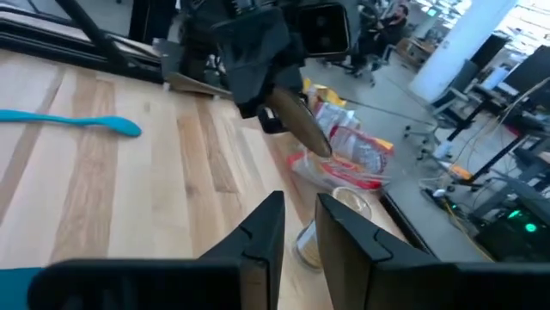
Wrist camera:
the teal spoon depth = 41 centimeters
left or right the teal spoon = left
